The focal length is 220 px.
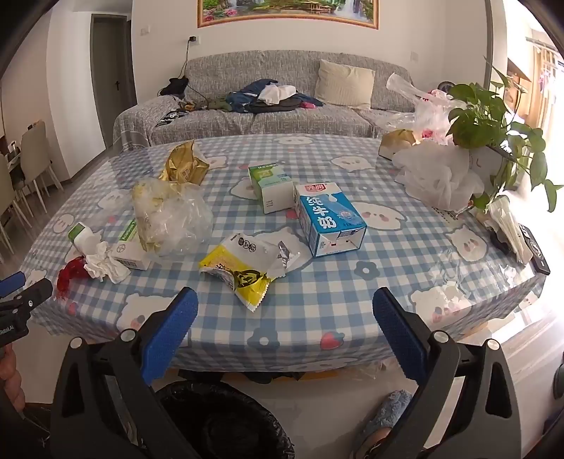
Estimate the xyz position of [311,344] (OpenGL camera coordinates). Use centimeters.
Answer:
(2.3, -11.0, -18.7)

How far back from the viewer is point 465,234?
11.75 inches

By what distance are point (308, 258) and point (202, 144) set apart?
1.665ft

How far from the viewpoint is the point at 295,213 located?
328 mm

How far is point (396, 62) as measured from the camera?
1347mm

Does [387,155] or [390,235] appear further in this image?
[387,155]

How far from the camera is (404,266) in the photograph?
25.2 cm

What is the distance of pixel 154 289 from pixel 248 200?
205 mm

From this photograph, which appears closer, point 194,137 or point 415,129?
point 415,129

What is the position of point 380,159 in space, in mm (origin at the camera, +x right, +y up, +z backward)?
(242, 183, -510)

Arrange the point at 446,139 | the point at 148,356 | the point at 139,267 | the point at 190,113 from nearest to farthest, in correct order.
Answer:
the point at 148,356 → the point at 139,267 → the point at 446,139 → the point at 190,113

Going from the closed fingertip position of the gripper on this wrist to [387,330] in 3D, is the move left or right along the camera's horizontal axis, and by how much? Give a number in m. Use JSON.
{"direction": "right", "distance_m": 0.046}

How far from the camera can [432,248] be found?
275mm

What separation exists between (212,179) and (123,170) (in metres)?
0.337

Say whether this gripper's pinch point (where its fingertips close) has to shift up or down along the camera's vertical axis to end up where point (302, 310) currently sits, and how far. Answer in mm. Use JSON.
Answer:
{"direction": "down", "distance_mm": 45}

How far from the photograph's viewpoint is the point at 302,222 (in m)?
0.299

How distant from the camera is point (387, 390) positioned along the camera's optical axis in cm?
46.5

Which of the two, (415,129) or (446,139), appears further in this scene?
(415,129)

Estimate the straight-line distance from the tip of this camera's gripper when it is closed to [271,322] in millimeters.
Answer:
91

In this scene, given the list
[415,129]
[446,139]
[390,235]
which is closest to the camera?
[390,235]

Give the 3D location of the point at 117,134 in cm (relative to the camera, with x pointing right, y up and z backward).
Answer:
(-104.8, 58.7, -93.3)

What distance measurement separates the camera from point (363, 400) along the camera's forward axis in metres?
0.452

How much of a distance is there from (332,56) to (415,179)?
1561 mm

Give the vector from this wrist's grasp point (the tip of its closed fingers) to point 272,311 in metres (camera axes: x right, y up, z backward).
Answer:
(-0.016, -0.046, -0.080)

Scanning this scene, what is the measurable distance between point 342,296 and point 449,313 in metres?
0.143

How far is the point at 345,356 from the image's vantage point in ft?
0.717

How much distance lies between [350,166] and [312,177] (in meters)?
0.111
